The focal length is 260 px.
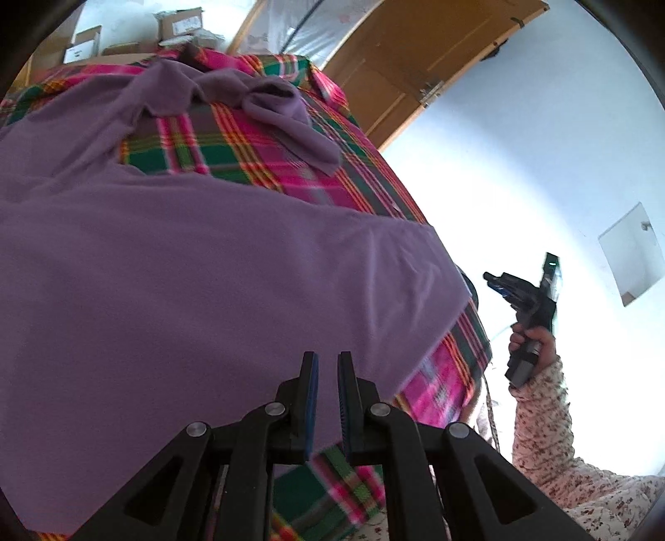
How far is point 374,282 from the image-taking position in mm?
257

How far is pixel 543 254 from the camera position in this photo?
3.203 ft

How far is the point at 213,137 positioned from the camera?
23.6 cm

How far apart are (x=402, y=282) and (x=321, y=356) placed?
0.480 ft

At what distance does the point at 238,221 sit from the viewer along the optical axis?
0.194 meters

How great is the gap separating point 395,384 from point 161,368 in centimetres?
19.1

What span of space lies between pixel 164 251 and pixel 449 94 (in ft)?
5.487

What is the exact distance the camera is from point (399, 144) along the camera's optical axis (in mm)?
1419

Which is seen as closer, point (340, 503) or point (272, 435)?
point (272, 435)

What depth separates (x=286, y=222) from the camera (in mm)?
221

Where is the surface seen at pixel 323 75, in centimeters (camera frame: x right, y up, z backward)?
(-1.4, 48.4, -41.9)

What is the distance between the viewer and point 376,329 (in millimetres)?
234

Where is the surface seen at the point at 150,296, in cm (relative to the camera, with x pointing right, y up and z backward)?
(-11.5, -0.3, -13.4)

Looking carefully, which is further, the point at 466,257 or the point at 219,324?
the point at 466,257

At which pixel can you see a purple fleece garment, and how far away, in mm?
(208,292), 159 mm

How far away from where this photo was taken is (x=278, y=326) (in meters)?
0.179

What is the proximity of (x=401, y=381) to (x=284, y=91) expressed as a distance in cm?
38.8

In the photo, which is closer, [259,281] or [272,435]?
[272,435]
